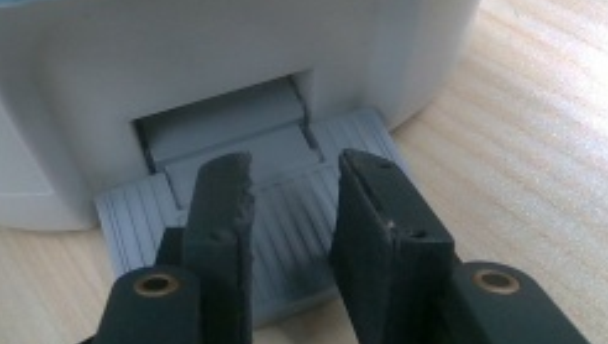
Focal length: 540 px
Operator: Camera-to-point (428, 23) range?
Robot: about 12.4 centimeters
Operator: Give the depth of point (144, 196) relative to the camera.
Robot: about 10.6 centimeters
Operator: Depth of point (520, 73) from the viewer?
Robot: about 16.6 centimeters
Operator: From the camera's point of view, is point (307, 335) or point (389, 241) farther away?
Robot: point (307, 335)
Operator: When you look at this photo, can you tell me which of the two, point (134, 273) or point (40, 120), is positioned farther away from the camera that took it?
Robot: point (40, 120)
